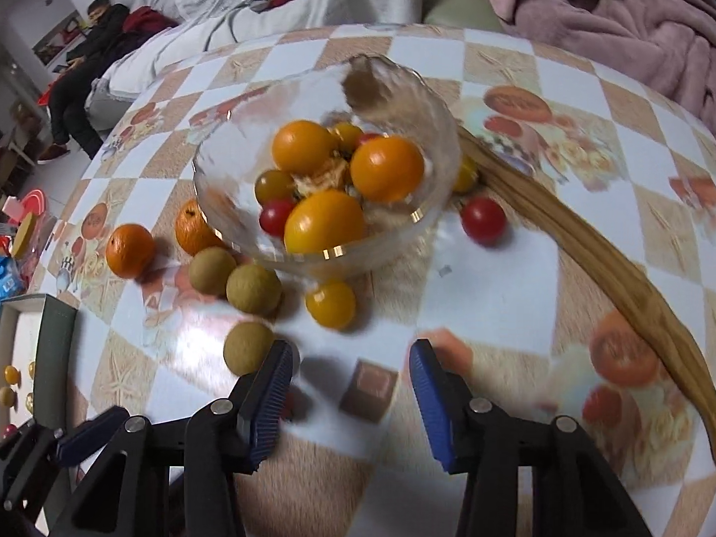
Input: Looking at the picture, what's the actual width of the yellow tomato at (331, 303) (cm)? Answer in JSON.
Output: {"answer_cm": 2.1}
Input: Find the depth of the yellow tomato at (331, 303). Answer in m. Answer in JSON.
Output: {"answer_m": 0.125}
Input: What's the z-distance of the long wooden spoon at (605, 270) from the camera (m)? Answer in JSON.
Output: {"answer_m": 0.110}
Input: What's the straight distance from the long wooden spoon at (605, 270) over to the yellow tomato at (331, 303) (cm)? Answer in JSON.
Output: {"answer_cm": 13.4}
